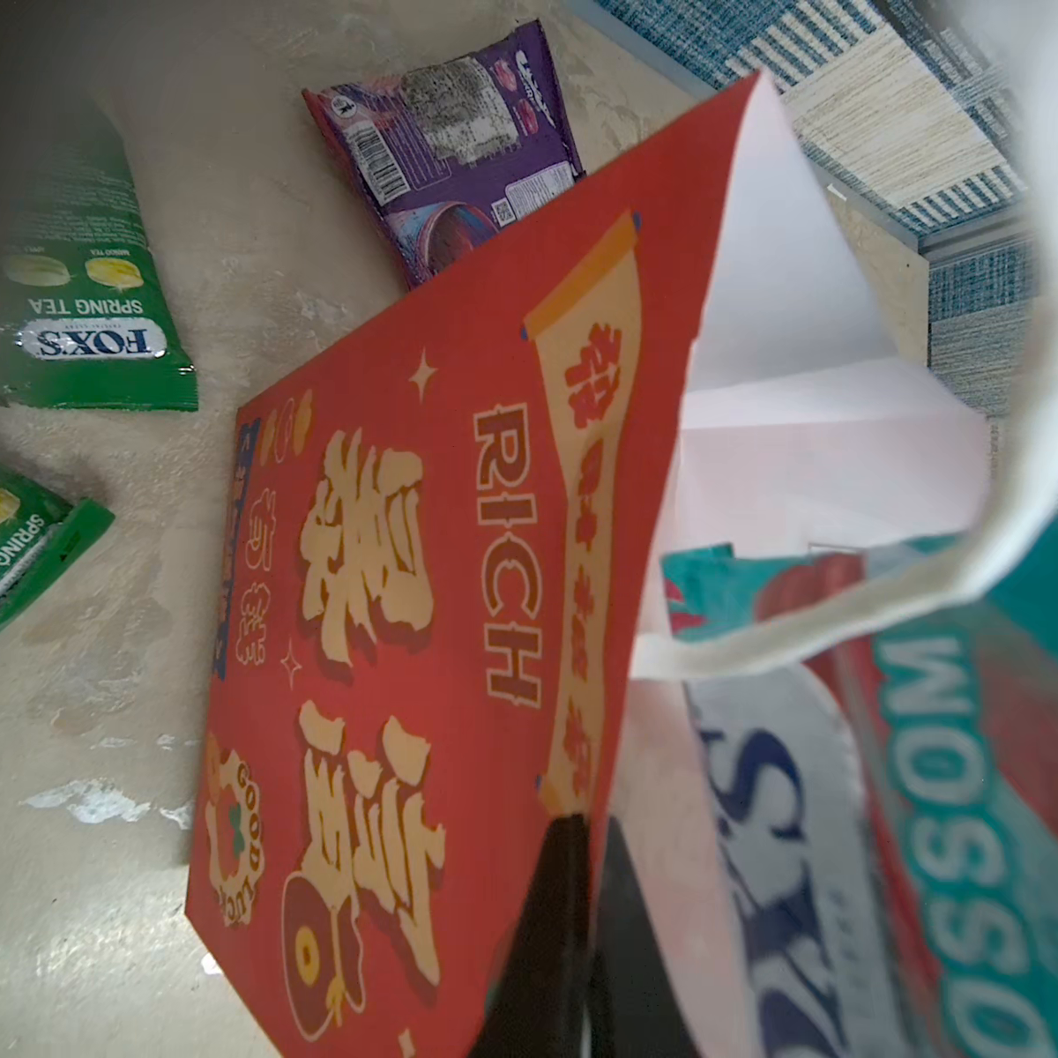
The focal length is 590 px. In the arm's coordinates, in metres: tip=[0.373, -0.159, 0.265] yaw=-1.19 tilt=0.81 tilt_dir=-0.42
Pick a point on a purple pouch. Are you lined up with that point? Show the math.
Purple pouch: at (449, 141)
Going straight down, the gripper lands at: (268, 650)
Offset right in the picture ≈ 0.073 m
Offset up in the picture ≈ 0.252 m
Picture right, in the arm's axes = (cos(yaw), sin(yaw)) = (cos(-1.19), sin(-1.19)) = (0.372, -0.928)
Picture up, in the arm's axes = (-sin(yaw), cos(yaw)) = (0.928, 0.372)
Move = offset right · picture right + offset up · picture up = 0.073 · (0.372, -0.928) + 0.252 · (0.928, 0.372) = (0.261, 0.026) m
New position = tip + move = (0.373, -0.159) + (0.261, 0.026) = (0.634, -0.133) m
Distance to move = √(0.261² + 0.026²) = 0.262 m
Lined up (within 0.02 m)? 0.262 ≥ 0.02, so no
